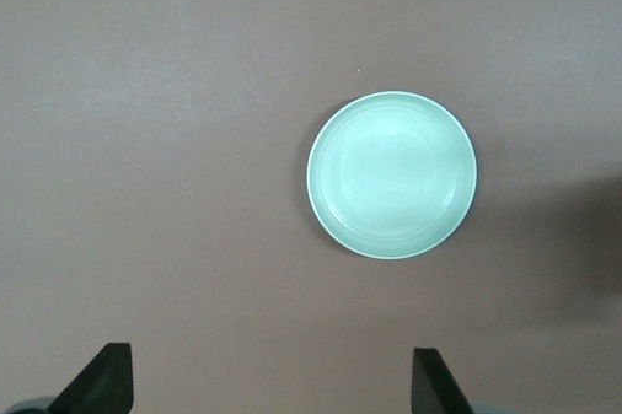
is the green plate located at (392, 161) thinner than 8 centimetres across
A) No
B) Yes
A
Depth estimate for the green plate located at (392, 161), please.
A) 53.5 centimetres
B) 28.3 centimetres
A
